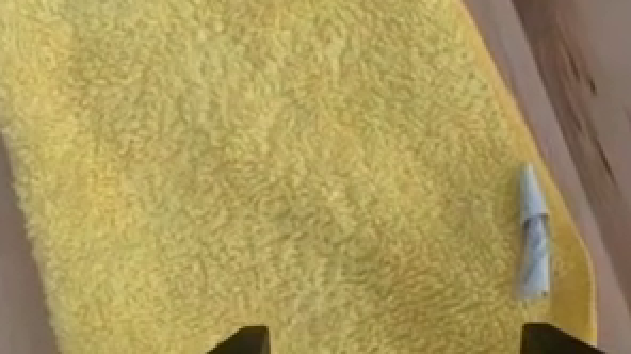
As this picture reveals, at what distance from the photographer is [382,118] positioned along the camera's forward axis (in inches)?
7.63

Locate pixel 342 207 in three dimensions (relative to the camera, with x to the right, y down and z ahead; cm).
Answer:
(0.7, 0.9, 18.9)

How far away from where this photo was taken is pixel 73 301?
20.5 centimetres

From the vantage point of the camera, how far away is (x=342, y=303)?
18.5cm

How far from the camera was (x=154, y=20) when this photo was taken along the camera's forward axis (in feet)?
0.720

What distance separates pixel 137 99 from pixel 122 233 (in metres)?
0.041

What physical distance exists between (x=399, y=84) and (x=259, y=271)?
66 mm

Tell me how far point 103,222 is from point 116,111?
0.034 m

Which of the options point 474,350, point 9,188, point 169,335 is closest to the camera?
point 474,350

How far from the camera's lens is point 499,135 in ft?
0.606

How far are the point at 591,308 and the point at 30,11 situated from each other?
0.639 ft

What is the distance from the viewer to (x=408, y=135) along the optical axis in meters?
0.191

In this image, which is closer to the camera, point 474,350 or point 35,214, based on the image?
point 474,350

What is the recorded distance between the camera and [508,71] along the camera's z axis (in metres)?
0.195

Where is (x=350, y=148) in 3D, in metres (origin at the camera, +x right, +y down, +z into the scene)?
(0.010, -0.008, 0.193)

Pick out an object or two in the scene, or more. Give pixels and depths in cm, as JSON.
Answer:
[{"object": "small white tag", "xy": [536, 231], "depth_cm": 17.5}]

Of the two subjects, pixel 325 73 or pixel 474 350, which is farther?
pixel 325 73

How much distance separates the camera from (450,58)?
0.193m
